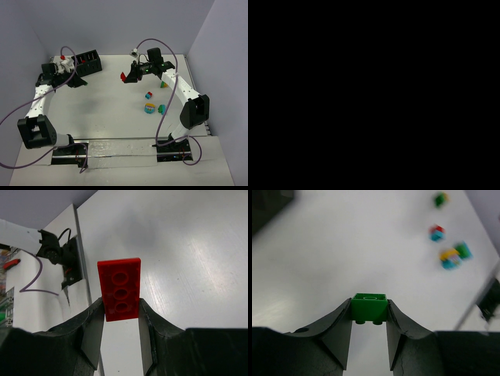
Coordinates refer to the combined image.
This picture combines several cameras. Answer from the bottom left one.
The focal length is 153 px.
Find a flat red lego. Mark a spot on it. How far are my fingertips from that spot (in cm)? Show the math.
Where the fingertips would meet: pixel (121, 301), depth ≈ 14.9 cm
Flat red lego: pixel (119, 289), depth ≈ 12.2 cm
Ahead = object depth - fingertip depth = 12.2 - 14.9 = -2.7 cm
Right of the fingertips ≈ -0.1 cm
Down from the fingertips ≈ -1.3 cm
Total distance = √(ahead² + right² + down²) = √((-2.7)² + (-0.1)² + (-1.3)²) = 3.0 cm
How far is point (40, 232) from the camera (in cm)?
47.1
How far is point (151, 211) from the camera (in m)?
0.463
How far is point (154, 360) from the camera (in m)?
0.062
